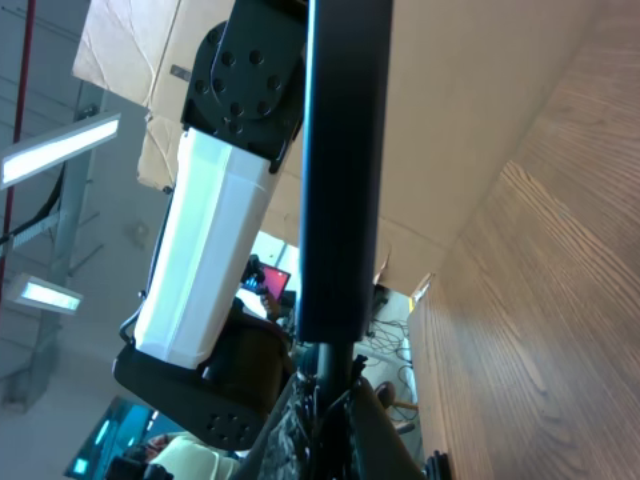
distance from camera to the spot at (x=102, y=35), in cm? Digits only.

85.0

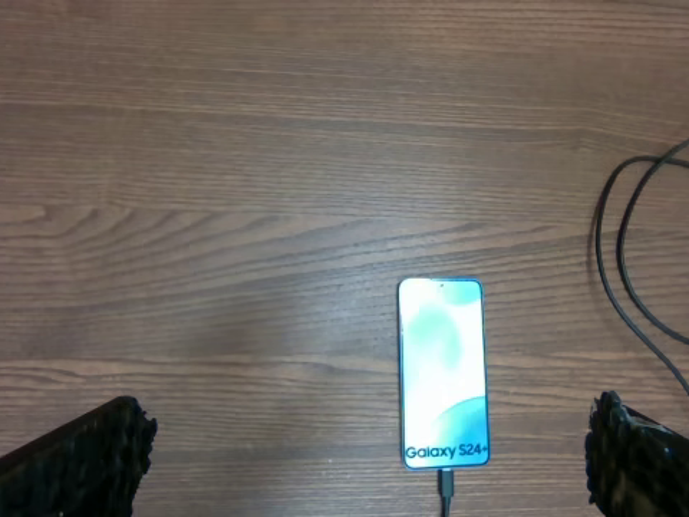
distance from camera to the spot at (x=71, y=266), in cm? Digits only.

38.8

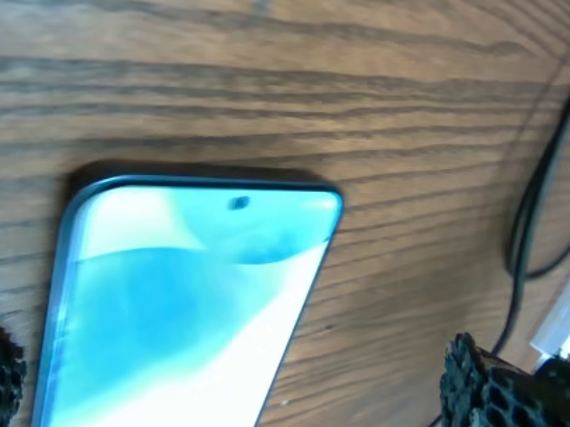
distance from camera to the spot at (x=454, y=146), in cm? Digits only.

17.6

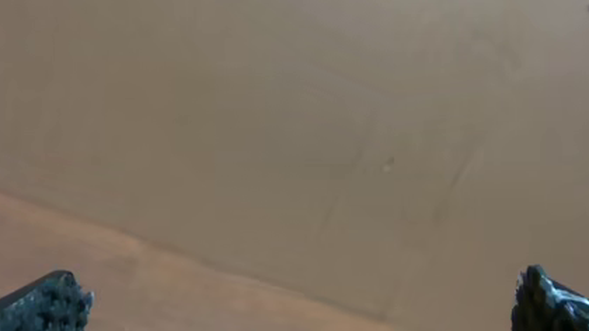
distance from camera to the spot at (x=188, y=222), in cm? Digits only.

64.6

